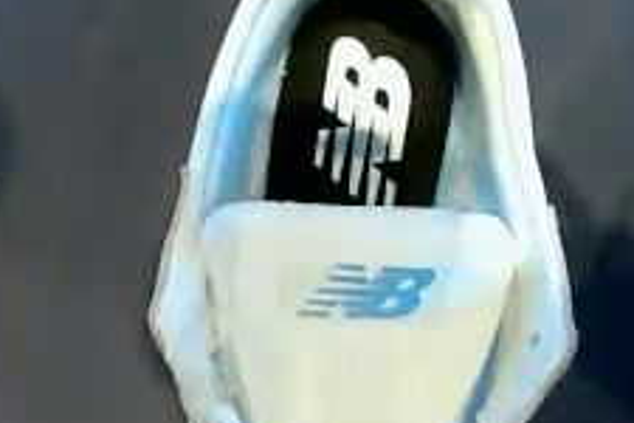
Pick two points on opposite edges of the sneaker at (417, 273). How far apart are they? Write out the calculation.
True span ~ 9.8 cm
Edges: (152, 328), (563, 244)
Span in pixels = sqrt((563 - 152)**2 + (328 - 244)**2) = 419 px
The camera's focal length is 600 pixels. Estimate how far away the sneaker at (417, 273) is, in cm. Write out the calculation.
Distance = focal length * true span / span in pixels = 600 * 9.8 / 419 = 14.0 cm
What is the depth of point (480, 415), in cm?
12.8
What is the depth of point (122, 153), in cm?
24.0
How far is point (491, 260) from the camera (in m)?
0.123
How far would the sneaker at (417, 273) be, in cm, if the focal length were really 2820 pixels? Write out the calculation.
Distance = focal length * true span / span in pixels = 2820 * 9.8 / 419 = 66.0 cm
